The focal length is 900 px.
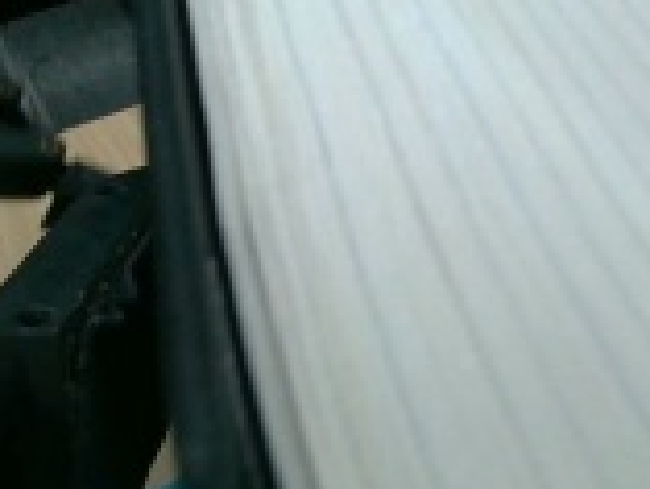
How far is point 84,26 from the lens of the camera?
1.60 metres

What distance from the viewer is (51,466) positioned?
72mm

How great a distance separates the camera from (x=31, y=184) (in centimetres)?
24.5

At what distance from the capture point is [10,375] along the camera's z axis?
72 millimetres

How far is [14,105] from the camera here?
252 millimetres
